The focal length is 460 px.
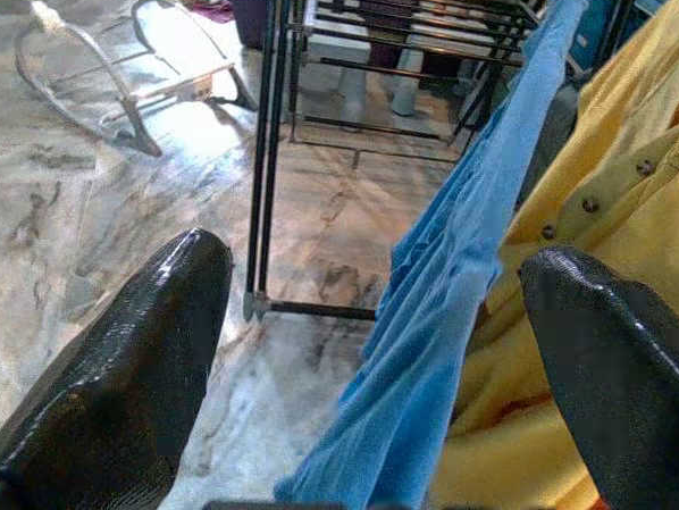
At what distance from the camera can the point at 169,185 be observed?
3.977ft

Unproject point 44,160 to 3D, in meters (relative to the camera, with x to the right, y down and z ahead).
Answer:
(-0.773, -0.247, 1.206)

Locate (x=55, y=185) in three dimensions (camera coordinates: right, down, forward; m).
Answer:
(-0.712, -0.174, 1.153)

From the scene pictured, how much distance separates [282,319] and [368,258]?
281 mm

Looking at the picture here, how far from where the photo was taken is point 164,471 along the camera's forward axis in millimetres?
70

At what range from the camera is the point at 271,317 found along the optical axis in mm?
988

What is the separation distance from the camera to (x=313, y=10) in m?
0.800

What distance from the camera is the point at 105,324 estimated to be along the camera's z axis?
0.211 ft

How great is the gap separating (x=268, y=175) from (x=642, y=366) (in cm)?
79.6

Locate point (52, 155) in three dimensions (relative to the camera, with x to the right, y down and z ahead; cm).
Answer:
(-76.3, -26.6, 122.4)

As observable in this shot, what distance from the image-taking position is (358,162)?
139.7 cm

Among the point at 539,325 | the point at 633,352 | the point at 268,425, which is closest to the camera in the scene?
the point at 633,352

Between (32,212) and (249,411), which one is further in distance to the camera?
(32,212)

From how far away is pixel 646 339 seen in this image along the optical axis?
6.7 cm

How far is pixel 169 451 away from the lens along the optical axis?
2.80 inches

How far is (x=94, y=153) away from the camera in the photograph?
49.27 inches

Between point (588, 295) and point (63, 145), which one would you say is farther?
point (63, 145)

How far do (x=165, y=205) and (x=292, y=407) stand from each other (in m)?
0.614

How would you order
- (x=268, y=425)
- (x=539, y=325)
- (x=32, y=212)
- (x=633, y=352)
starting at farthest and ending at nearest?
(x=32, y=212) → (x=268, y=425) → (x=539, y=325) → (x=633, y=352)

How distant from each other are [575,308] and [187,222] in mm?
1136

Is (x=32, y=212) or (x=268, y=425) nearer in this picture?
(x=268, y=425)

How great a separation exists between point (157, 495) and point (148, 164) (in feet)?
4.308

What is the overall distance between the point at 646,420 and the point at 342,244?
1098 millimetres
